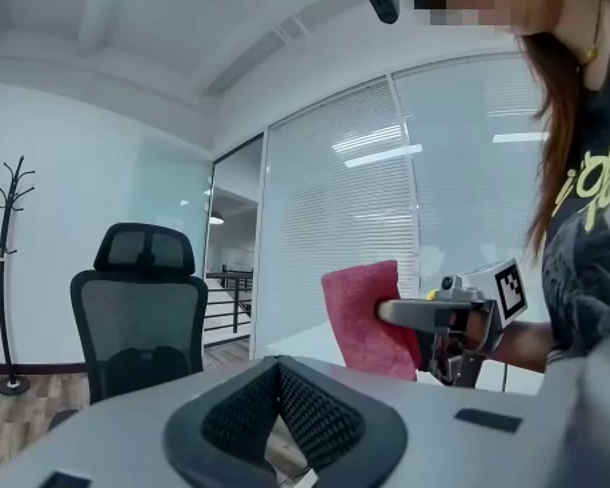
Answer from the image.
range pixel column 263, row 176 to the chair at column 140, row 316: 5 feet
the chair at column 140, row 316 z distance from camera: 2 feet
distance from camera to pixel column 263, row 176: 5 feet
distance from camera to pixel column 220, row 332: 8 feet
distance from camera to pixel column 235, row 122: 7 feet
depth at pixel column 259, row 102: 6 feet
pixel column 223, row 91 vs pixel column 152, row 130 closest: Pixel column 152, row 130
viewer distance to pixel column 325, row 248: 4 feet
